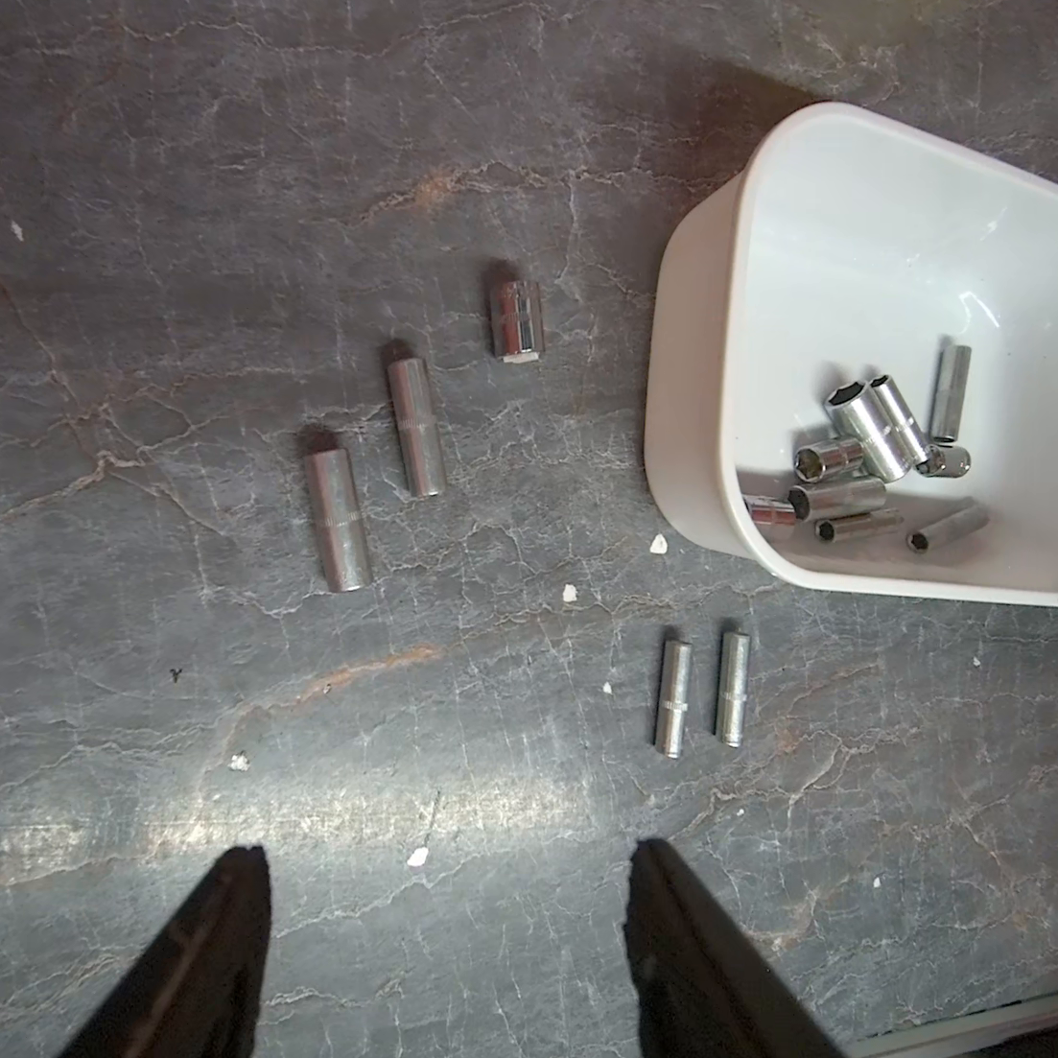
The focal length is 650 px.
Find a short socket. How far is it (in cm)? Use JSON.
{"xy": [827, 458], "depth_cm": 29.7}
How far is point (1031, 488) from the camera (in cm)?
33.6
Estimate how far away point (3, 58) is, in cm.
20.5
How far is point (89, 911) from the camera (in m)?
0.218
